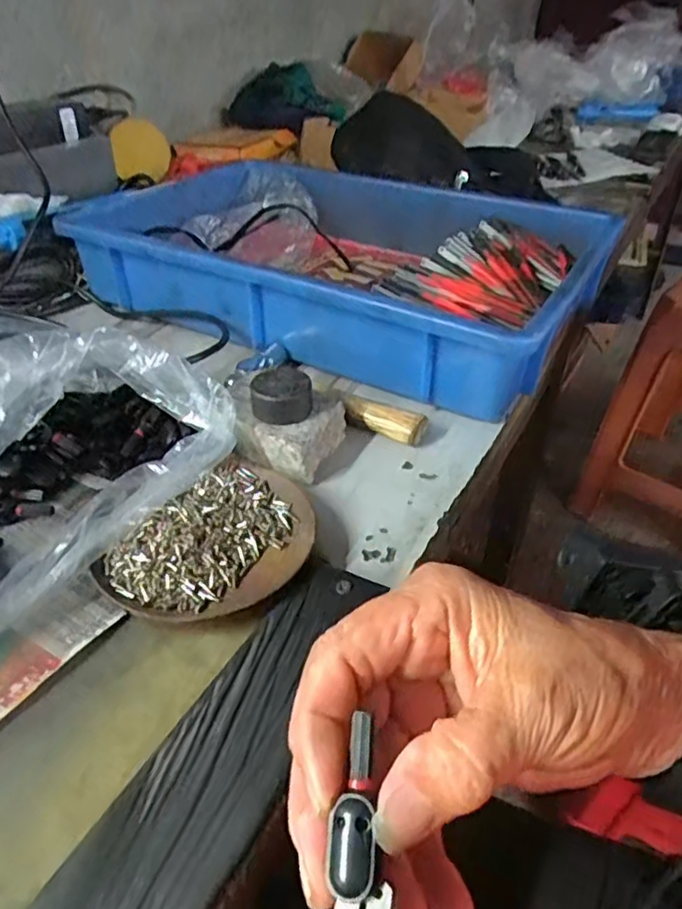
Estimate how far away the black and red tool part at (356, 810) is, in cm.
16.2
